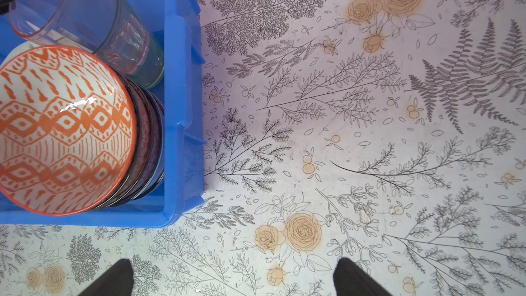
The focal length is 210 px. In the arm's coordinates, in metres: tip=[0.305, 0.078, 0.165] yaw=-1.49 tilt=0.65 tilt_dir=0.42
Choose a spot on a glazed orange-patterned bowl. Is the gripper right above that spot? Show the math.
Glazed orange-patterned bowl: at (57, 131)
Going straight down, the gripper lands at: (263, 217)
Offset right in the image: about -0.179 m
Offset up in the image: about 0.082 m
Image right, in the arm's axes = (cos(yaw), sin(yaw)) = (cos(-1.49), sin(-1.49)) = (0.081, -0.997)
Image up, in the arm's axes = (-sin(yaw), cos(yaw)) = (0.997, 0.081)
Move = offset right * image right + offset up * image up = -0.179 * (0.081, -0.997) + 0.082 * (0.997, 0.081) = (0.067, 0.185) m
Goal = tip + move = (0.305, 0.078) + (0.067, 0.185) = (0.372, 0.263) m
Length of the move = sqrt(0.067^2 + 0.185^2) = 0.197 m
Lined up (within 0.02 m)? 0.197 >= 0.02, so no
